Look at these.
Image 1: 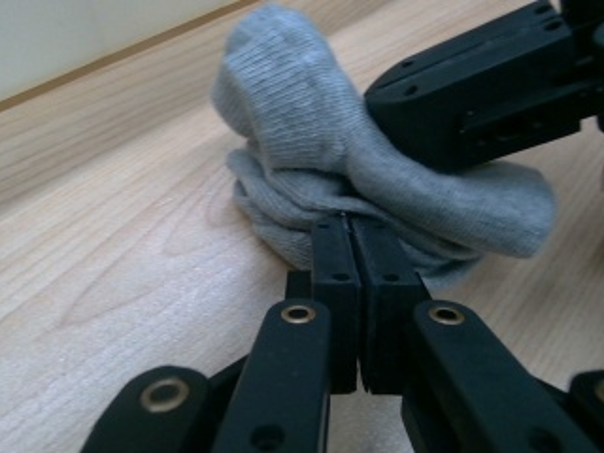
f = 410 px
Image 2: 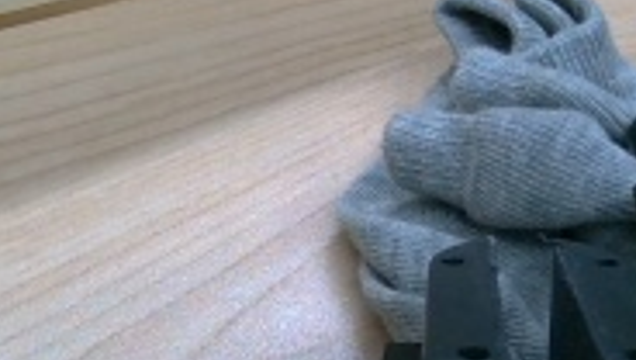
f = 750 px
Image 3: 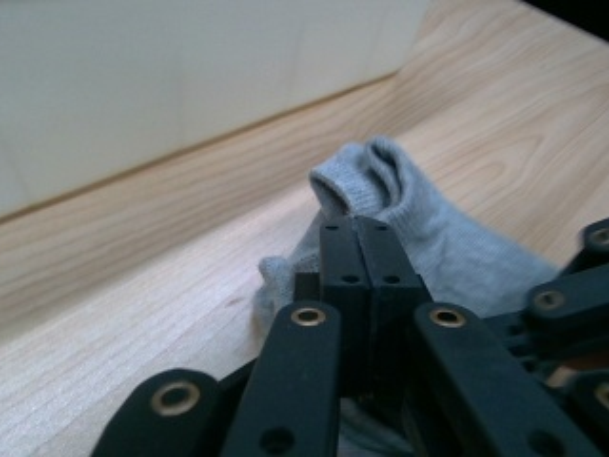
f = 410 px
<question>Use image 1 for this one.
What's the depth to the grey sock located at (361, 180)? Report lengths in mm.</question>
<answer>92</answer>
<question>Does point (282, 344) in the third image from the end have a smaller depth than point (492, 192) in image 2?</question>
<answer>yes</answer>
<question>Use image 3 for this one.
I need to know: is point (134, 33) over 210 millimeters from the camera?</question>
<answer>no</answer>
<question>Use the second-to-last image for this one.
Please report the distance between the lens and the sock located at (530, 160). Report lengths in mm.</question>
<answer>97</answer>
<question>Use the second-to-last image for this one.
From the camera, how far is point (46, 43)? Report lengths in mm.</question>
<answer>161</answer>
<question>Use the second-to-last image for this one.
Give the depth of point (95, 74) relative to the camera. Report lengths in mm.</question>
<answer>157</answer>
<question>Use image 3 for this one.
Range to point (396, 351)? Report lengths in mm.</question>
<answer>72</answer>
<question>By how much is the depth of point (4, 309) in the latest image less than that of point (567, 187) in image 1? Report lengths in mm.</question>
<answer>24</answer>
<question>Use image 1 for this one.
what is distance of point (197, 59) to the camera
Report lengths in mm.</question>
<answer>168</answer>
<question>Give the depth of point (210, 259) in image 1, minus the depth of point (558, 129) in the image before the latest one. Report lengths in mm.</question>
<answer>22</answer>
